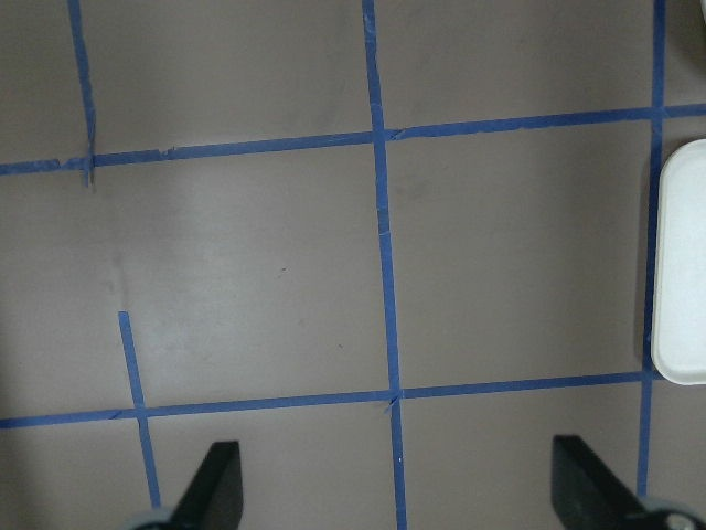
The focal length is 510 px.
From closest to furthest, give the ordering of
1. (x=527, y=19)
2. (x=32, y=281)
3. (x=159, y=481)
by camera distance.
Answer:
(x=527, y=19) < (x=32, y=281) < (x=159, y=481)

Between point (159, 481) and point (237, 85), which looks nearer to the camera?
point (237, 85)

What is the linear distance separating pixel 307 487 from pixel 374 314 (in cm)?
19.3

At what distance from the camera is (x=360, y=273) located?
46.9 centimetres

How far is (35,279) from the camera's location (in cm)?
47.3

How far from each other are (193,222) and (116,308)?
0.112 m

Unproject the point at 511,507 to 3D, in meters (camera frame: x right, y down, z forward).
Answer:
(0.158, 0.245, 0.519)

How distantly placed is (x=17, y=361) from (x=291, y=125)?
0.347 meters

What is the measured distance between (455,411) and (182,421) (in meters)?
0.266

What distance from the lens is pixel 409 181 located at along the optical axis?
17.78 inches

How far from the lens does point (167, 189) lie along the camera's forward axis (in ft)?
1.492

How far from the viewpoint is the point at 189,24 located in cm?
42.6

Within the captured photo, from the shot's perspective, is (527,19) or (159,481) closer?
(527,19)

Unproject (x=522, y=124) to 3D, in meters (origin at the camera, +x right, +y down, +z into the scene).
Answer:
(0.143, -0.121, 0.441)

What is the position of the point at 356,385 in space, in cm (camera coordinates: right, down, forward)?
(0.1, 11.6, 49.2)

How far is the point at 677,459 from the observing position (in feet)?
1.657

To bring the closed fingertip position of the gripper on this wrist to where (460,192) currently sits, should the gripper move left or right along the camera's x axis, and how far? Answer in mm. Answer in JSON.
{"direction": "right", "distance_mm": 81}

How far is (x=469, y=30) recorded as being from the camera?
1.396 feet

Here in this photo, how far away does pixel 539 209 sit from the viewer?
45.6cm

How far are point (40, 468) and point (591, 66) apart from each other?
64.2cm

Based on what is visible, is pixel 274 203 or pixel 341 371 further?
pixel 341 371

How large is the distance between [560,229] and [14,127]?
488 millimetres

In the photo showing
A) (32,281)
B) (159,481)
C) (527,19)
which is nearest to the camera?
(527,19)

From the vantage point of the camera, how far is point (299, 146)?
446 mm

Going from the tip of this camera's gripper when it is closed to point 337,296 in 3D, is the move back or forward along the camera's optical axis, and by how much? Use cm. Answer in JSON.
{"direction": "forward", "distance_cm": 31.4}

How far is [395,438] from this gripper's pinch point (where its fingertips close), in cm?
36.2

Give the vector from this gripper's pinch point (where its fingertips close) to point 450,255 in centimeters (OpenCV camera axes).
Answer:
(7.5, -6.6, 30.5)
